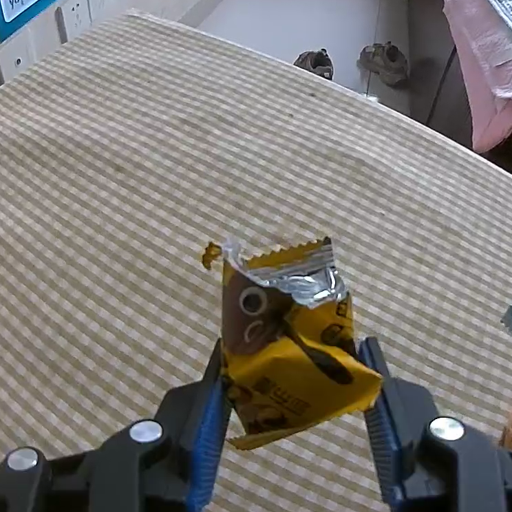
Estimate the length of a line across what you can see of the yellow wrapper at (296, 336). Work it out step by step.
Real size ≈ 3.6 cm
Edge pixels: (222, 348), (352, 328)
Size in the image = sqrt((352 - 222)^2 + (348 - 328)^2) = 132 px
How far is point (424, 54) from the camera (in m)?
1.176
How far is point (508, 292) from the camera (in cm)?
29.9
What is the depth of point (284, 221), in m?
0.300
